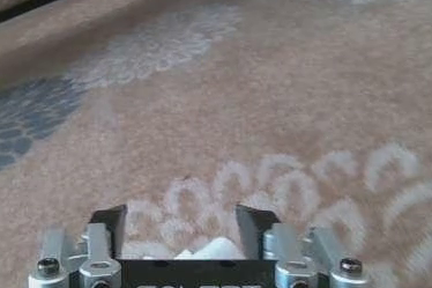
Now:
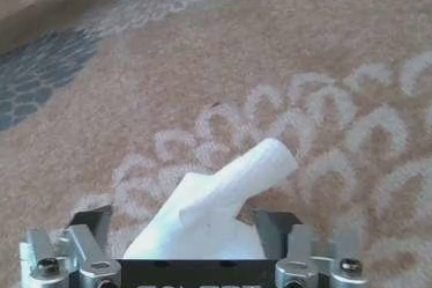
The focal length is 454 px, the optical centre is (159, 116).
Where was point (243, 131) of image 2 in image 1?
[209, 211]
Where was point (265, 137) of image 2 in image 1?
[229, 220]
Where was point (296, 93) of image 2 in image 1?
[264, 174]
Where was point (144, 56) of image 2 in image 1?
[125, 115]
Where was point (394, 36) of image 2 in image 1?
[363, 124]
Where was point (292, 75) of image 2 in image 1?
[263, 155]
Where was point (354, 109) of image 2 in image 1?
[317, 199]
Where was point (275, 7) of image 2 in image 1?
[255, 78]
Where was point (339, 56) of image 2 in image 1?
[309, 138]
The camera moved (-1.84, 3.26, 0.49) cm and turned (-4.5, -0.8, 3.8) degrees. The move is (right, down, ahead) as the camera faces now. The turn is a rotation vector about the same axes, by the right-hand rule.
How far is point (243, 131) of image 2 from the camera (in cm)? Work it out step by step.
In image 1: (209, 211)
Lens distortion: small
With the camera's turn undone = (209, 211) rotated by (4.5, 0.8, -3.8) degrees = (220, 171)
Parallax in y = 171 - 131 = 40 px
Pixels from centre = 171 - 116 = 55 px
Depth = (focal length × move down - pixels from centre × move ahead) / parallax = (454 × 3.26 - 55 × 0.49) / 40 = (1480.04 - 26.95) / 40 = 1453.09 / 40 = 36.3 cm
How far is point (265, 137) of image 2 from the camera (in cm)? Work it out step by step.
In image 1: (229, 220)
Lens distortion: small
With the camera's turn undone = (229, 220) rotated by (4.5, 0.8, -3.8) degrees = (240, 178)
Parallax in y = 178 - 137 = 41 px
Pixels from centre = 178 - 116 = 62 px
Depth = (focal length × move down - pixels from centre × move ahead) / parallax = (454 × 3.26 - 62 × 0.49) / 41 = (1480.04 - 30.38) / 41 = 1449.66 / 41 = 35.4 cm
